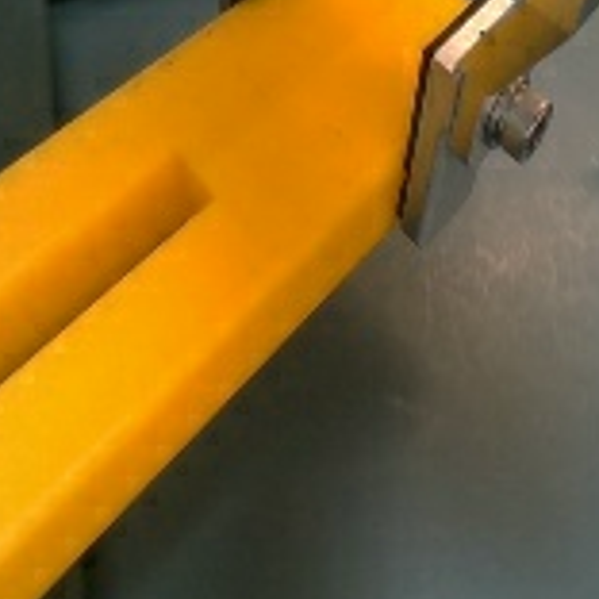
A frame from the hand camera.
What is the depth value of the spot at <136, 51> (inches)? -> About 9.3 inches from the camera.
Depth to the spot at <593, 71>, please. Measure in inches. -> It's about 8.9 inches away.
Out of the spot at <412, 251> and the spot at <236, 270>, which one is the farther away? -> The spot at <412, 251> is the farther one.
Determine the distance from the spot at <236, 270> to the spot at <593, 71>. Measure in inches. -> Roughly 7.3 inches in a straight line.
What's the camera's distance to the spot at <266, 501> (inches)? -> The camera is 6.5 inches from the spot at <266, 501>.
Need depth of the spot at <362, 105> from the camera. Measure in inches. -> About 4.8 inches.
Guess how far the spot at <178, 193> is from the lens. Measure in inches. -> The camera is 4.7 inches from the spot at <178, 193>.
